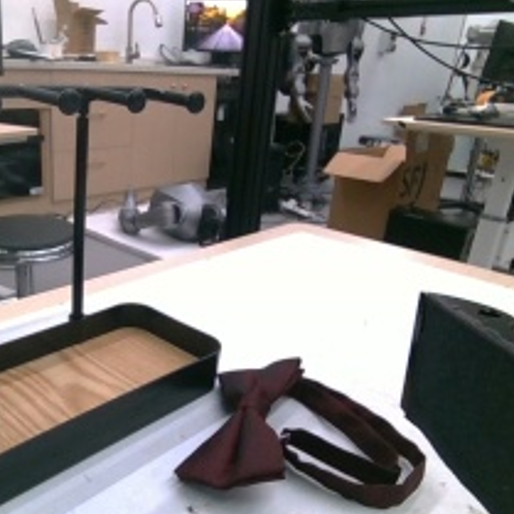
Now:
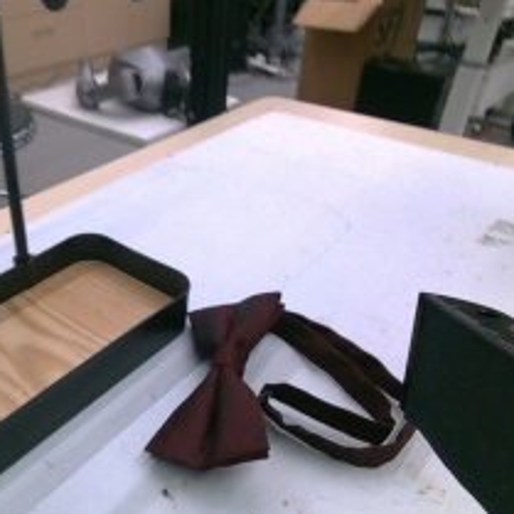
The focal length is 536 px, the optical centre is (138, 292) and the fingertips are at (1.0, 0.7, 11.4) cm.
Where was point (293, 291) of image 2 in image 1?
[313, 367]
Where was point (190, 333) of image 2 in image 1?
[219, 390]
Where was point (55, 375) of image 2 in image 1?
[95, 404]
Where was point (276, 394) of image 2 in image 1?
[293, 441]
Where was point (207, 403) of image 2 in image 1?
[232, 434]
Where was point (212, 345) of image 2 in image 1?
[238, 394]
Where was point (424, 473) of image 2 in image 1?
out of view
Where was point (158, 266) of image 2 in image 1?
[193, 332]
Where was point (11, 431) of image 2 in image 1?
[52, 445]
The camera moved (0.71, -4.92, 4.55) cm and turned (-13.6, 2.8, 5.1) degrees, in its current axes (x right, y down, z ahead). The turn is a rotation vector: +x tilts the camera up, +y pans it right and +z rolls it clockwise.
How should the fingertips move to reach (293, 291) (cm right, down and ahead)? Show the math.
Same point in image 1: (313, 367)
Lens distortion: small
Corrected for the turn = (313, 367) rotated by (13.6, -2.8, -5.1) degrees = (284, 225)
Parallax in y = 225 - 291 = -66 px
Pixels from centre = 225 - 292 = -67 px
Depth = (focal length × move down - pixels from centre × move ahead) / parallax = (536 × (-4.92) - (-67) × 4.55) / (-66) = (-2637.12 - (-304.85)) / (-66) = -2332.27 / (-66) = 35.3 cm
Right of the camera = (x - centre x) × depth / focal length = (293 - 138) × 35.3 / 536 = 10.2 cm
Down from the camera = (y - centre y) × depth / focal length = (291 - 292) × 35.3 / 536 = -0.1 cm
Offset = (right, down, depth) - fingertips = (10.2, -0.1, 35.3) - (1.0, 0.7, 11.4) = (9.2, -0.8, 23.9) cm
Between the fingers? no
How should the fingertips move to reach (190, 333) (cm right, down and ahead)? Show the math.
Same point in image 1: (219, 390)
Lens distortion: small
Corrected for the turn = (219, 390) rotated by (13.6, -2.8, -5.1) degrees = (194, 255)
Parallax in y = 255 - 333 = -78 px
Pixels from centre = 255 - 292 = -37 px
Depth = (focal length × move down - pixels from centre × move ahead) / parallax = (536 × (-4.92) - (-37) × 4.55) / (-78) = (-2637.12 - (-168.35)) / (-78) = -2468.77 / (-78) = 31.7 cm
Right of the camera = (x - centre x) × depth / focal length = (190 - 138) × 31.7 / 536 = 3.1 cm
Down from the camera = (y - centre y) × depth / focal length = (333 - 292) × 31.7 / 536 = 2.4 cm
Offset = (right, down, depth) - fingertips = (3.1, 2.4, 31.7) - (1.0, 0.7, 11.4) = (2.1, 1.7, 20.3) cm
Between the fingers? no
